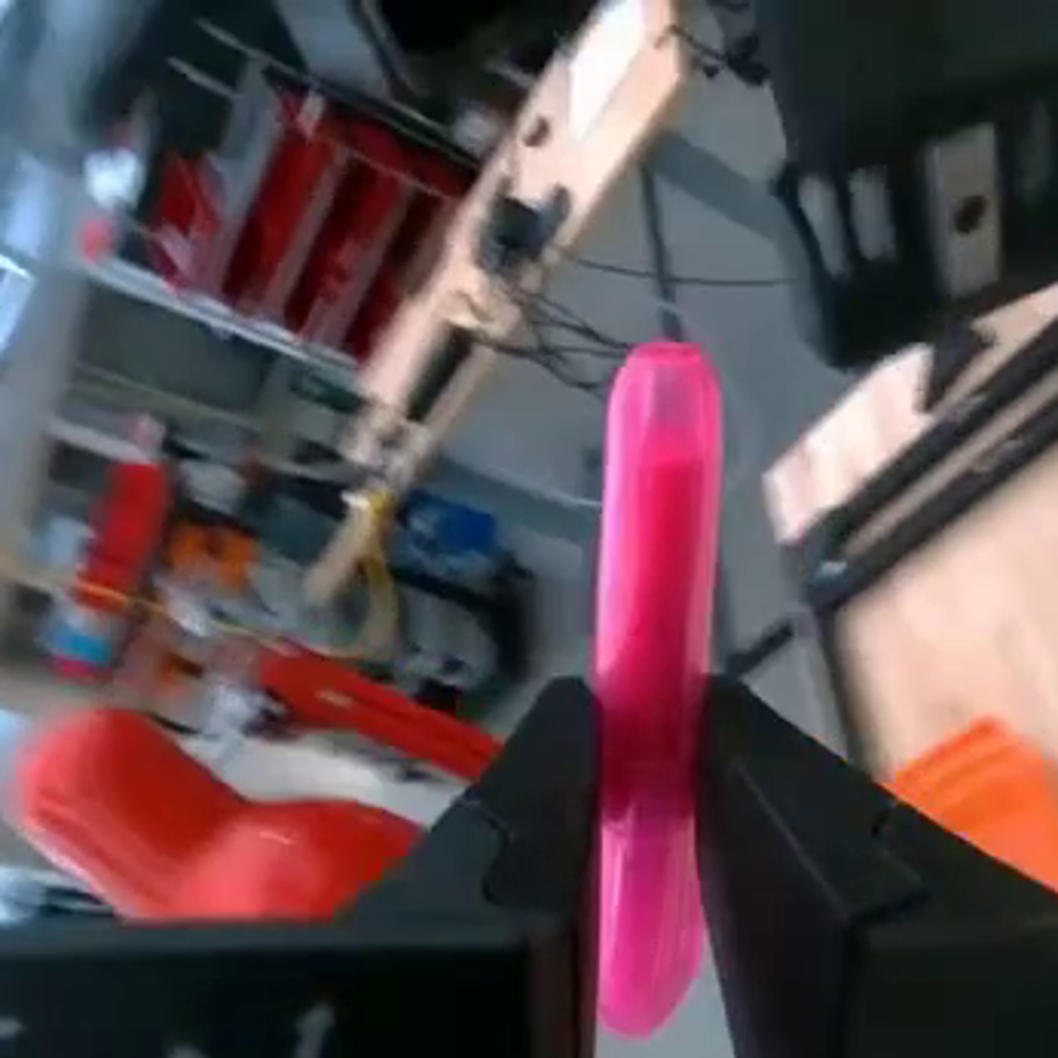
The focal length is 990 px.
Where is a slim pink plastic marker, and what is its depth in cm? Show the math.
Location: (665, 408)
Endpoints: (593, 687), (700, 691)
Size in pixels = sqrt((700 - 593)^2 + (691 - 687)^2) = 107 px
Real size: about 1.0 cm
Depth = focal length * real size / size in pixels = 990 * 1.0 / 107 = 9.3 cm
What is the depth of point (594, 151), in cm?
193.4
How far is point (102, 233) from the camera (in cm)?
458.5
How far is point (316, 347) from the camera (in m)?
5.323
